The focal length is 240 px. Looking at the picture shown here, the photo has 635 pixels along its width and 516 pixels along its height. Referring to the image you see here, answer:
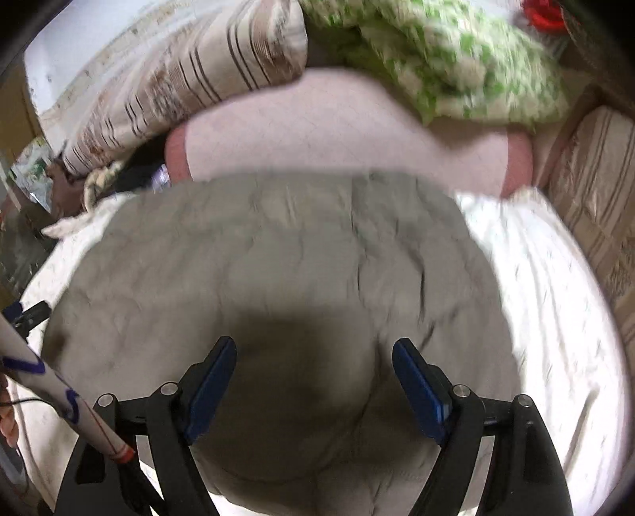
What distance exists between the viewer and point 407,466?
0.092 metres

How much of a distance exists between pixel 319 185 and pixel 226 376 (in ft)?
0.631

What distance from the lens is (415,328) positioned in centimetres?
13.8

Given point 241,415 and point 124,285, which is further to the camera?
point 124,285

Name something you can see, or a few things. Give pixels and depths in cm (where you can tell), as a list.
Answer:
- green-patterned quilt (457, 60)
- pink quilted cushion (337, 139): 36.2 cm
- striped beige pillow (179, 79)

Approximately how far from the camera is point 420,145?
1.122 feet

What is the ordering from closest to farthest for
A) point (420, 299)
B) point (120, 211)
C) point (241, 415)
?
1. point (241, 415)
2. point (420, 299)
3. point (120, 211)

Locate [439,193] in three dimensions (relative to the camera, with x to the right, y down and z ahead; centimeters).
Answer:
(12.2, -7.9, 20.8)

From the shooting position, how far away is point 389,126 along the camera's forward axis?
337 millimetres

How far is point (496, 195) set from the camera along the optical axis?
1.197 feet

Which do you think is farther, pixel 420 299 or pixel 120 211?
pixel 120 211

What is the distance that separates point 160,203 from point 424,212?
11.60 inches

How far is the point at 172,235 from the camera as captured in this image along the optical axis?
0.202m

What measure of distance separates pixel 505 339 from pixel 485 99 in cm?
31.4

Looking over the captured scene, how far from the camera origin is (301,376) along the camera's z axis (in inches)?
4.92

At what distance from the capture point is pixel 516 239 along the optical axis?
28.0cm

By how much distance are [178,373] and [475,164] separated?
50.1cm

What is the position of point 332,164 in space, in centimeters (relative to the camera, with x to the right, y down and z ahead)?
(3.2, -18.9, 39.2)
